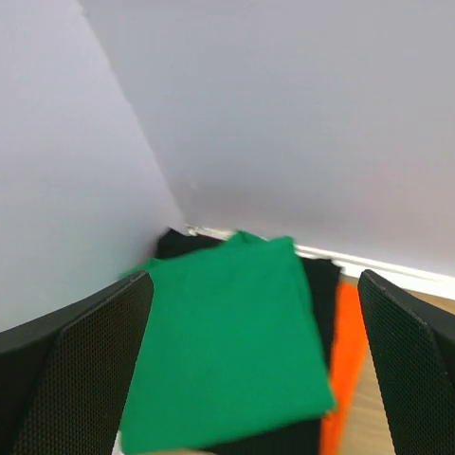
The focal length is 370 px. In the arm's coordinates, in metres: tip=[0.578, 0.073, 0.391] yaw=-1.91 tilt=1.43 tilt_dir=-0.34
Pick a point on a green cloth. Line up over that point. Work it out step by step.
Green cloth: pixel (231, 369)
Spot straight below the gripper: (270, 388)
Error right in the picture ≈ -0.040 m
Error up in the picture ≈ 0.019 m
Picture right, in the arm's axes = (cos(yaw), sin(yaw)) = (cos(-1.91), sin(-1.91)) = (-0.333, -0.943)
Picture up, in the arm's axes = (-sin(yaw), cos(yaw)) = (0.943, -0.333)
Move = error right × picture right + error up × picture up = -0.040 × (-0.333, -0.943) + 0.019 × (0.943, -0.333) = (0.031, 0.031) m
New position = tip + move = (0.578, 0.073) + (0.031, 0.031) = (0.609, 0.104) m
Distance to move = √(0.031² + 0.031²) = 0.044 m
Lined up before moving (within 0.02 m)? 0.044 ≥ 0.02, so no
